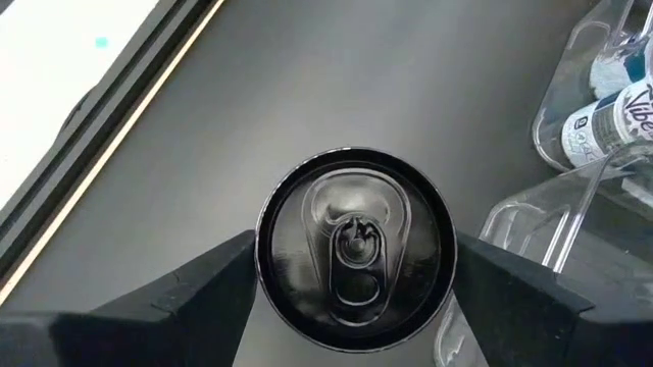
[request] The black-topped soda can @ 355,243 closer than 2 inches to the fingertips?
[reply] yep
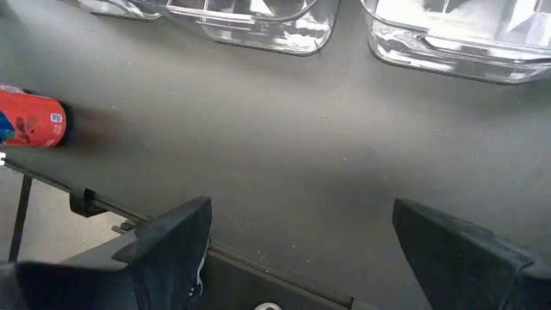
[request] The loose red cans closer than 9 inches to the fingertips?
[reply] nope
